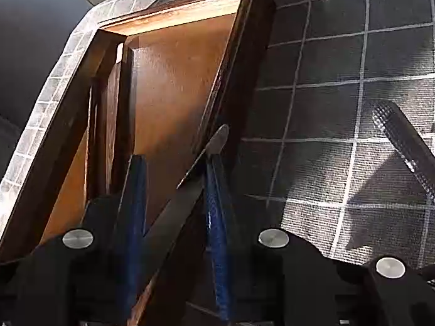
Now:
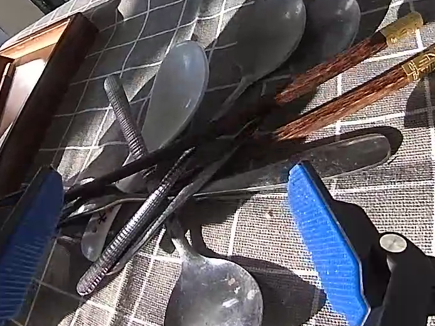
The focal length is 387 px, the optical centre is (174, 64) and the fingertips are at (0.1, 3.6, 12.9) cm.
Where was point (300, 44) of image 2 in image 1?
out of view
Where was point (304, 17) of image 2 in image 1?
out of view
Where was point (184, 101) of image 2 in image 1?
out of view
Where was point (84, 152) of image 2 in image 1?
[330, 213]
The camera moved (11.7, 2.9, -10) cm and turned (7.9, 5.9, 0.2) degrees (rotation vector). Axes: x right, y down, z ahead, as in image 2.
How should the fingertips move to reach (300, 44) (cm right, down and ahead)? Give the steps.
Same point in image 1: out of view, so can't triangulate
Depth by eye ≈ 19.7 cm
Right of the camera ≈ 6.7 cm
Down from the camera ≈ -1.1 cm
From the fingertips = (right, down, depth) - fingertips = (6.7, -1.1, 19.7) - (0.1, 3.6, 12.9) = (6.6, -4.7, 6.8) cm
Would the fingertips close on that exact spot? no
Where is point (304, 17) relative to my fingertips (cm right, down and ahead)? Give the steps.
Same point in image 1: out of view, so can't triangulate
Depth by eye ≈ 19.8 cm
Right of the camera ≈ 6.9 cm
Down from the camera ≈ -2.6 cm
From the fingertips = (right, down, depth) - fingertips = (6.9, -2.6, 19.8) - (0.1, 3.6, 12.9) = (6.8, -6.2, 6.9) cm
Would the fingertips close on that exact spot? no
